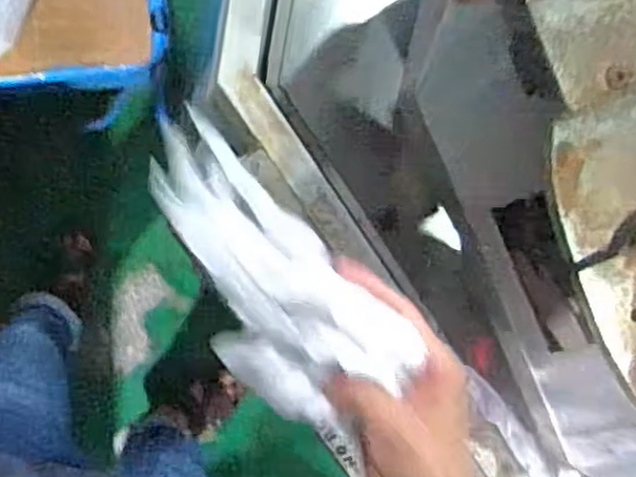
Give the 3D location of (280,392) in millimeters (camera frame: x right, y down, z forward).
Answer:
(-22, 87, 393)

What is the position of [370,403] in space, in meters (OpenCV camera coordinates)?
(0.027, 0.088, 0.373)

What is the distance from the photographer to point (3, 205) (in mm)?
1240

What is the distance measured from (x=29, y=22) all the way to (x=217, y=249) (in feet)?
1.928

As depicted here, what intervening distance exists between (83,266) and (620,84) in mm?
1107

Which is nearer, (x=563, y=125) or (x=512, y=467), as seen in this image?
(x=563, y=125)

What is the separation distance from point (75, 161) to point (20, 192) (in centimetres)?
11.7

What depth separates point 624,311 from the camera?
449 mm

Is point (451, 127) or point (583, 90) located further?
point (451, 127)

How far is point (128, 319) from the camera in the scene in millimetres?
1359

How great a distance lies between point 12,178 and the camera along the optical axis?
4.081ft

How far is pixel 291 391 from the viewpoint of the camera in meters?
0.391

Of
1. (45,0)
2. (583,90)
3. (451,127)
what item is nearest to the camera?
(583,90)

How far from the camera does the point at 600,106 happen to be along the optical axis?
430 millimetres

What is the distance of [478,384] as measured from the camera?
0.675 m

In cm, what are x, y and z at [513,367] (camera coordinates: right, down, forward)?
(15.6, 10.4, 57.6)

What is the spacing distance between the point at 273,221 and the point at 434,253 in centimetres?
34.9

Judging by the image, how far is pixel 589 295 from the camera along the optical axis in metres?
0.447

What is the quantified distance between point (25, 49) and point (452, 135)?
58.9 centimetres

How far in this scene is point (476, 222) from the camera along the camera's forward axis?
1.722ft

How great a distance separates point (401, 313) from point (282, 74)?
0.334 metres

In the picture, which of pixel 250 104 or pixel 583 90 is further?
pixel 250 104

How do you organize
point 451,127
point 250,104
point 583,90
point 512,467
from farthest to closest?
point 512,467
point 250,104
point 451,127
point 583,90
